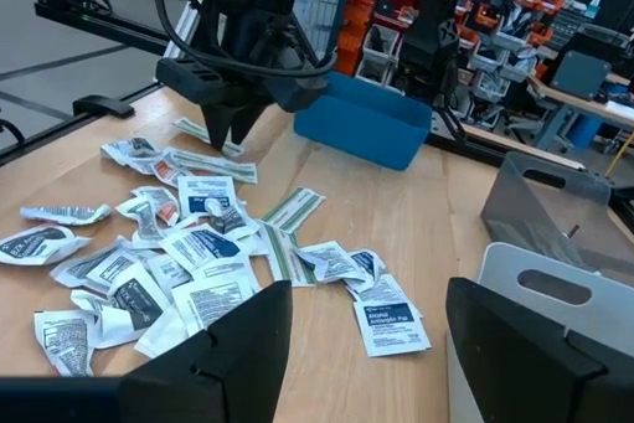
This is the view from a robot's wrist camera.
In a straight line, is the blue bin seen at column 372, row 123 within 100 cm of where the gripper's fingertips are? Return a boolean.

True

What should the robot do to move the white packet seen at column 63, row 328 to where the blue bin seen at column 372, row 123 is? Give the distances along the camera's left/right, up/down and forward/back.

Right: 21.6 cm, up: 19.4 cm, forward: 28.4 cm.

